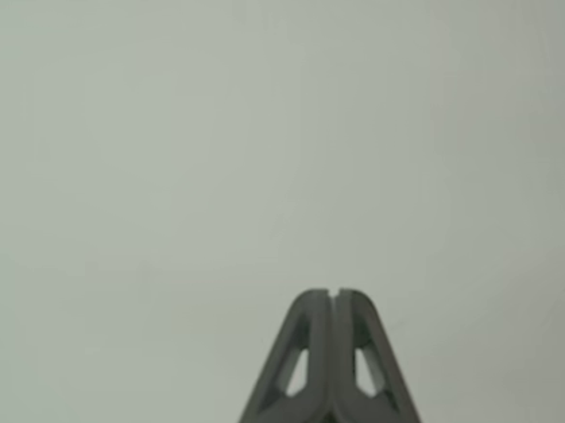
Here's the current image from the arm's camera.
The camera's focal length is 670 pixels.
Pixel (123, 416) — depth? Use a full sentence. Measured from the camera, pixel (123, 416) is 71.2 cm away.
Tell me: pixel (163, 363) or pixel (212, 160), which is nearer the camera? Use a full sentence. Between pixel (163, 363) and pixel (212, 160), the lens is nearest to pixel (212, 160).
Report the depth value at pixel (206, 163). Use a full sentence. The distance between the lens and pixel (206, 163) is 57.7 cm.
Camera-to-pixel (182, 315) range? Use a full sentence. Looking through the camera, pixel (182, 315) is about 65.0 cm away.
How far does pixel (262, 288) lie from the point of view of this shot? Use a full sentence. Along the camera's viewing axis, pixel (262, 288) is 63.5 cm out.
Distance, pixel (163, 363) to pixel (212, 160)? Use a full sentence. From pixel (163, 363) to pixel (212, 160) it is 23.1 cm.
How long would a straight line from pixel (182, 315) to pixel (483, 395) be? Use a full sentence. The 3D distance between pixel (182, 315) and pixel (483, 395) comes to 33.5 cm.
